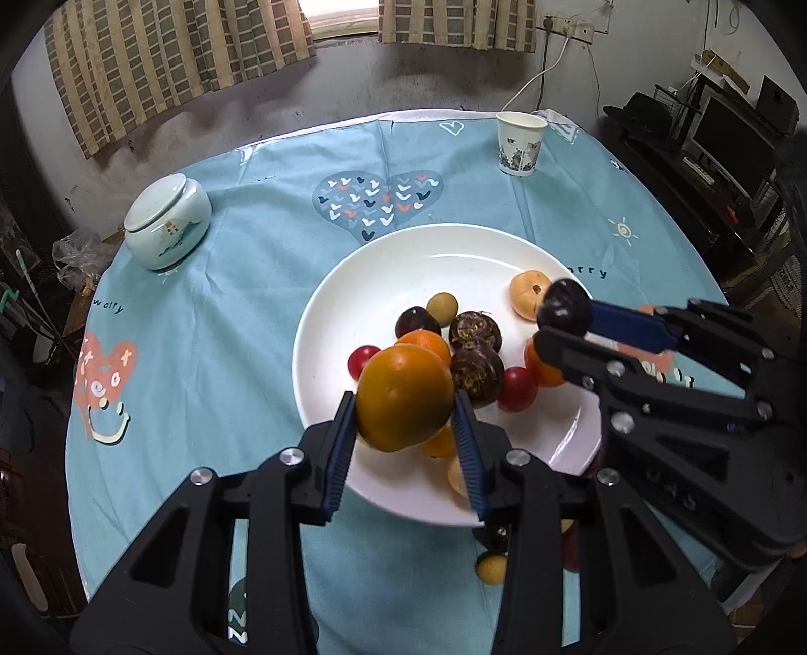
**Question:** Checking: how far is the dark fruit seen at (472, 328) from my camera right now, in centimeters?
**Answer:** 23.3 centimeters

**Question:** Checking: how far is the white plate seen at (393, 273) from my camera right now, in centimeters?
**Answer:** 28.0 centimeters

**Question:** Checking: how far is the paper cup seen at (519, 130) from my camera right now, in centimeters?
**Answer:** 32.4 centimeters

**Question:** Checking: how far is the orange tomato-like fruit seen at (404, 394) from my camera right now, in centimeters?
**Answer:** 10.2 centimeters

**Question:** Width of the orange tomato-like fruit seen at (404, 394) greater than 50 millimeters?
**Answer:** No

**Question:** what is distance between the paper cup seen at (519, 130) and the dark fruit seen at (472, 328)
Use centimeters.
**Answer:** 28.3 centimeters

